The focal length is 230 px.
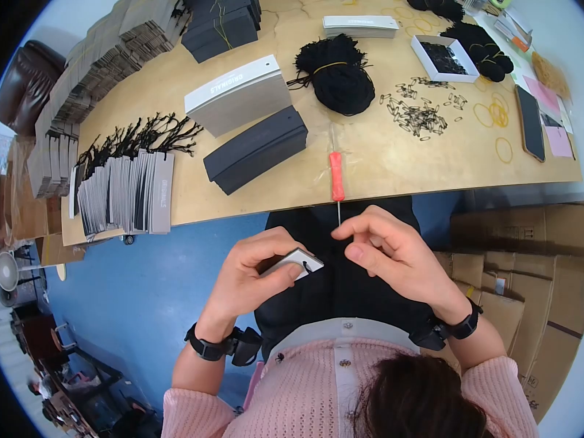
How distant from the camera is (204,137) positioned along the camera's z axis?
0.324m

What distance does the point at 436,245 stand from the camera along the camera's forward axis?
874 millimetres

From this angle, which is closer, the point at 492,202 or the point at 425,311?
the point at 425,311

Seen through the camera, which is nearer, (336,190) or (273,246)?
(273,246)

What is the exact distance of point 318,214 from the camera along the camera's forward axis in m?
0.472

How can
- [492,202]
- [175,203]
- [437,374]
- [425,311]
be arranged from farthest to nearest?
[492,202], [175,203], [425,311], [437,374]

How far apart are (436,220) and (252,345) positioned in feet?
3.426

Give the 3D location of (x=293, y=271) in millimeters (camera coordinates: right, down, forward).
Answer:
(1, 53, 221)

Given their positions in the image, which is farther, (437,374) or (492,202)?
(492,202)

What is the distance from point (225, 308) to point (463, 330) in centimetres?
29.0

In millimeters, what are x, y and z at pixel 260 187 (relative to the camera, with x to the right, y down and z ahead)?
(-44, -43, 305)

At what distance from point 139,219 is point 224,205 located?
0.511 ft

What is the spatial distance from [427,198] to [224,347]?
1066 millimetres

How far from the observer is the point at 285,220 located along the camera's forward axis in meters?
0.486

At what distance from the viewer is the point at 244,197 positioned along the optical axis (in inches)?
12.13

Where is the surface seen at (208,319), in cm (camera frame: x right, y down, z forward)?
(-10.0, 11.6, 23.2)

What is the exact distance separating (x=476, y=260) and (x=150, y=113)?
1.037m

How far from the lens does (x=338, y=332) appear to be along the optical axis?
1.098 ft

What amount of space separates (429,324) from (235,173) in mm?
317

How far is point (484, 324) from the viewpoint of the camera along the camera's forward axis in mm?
203

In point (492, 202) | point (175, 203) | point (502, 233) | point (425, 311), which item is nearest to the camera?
point (425, 311)

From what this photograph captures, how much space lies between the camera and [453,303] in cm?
18.8

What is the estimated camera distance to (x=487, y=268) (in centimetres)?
54.7
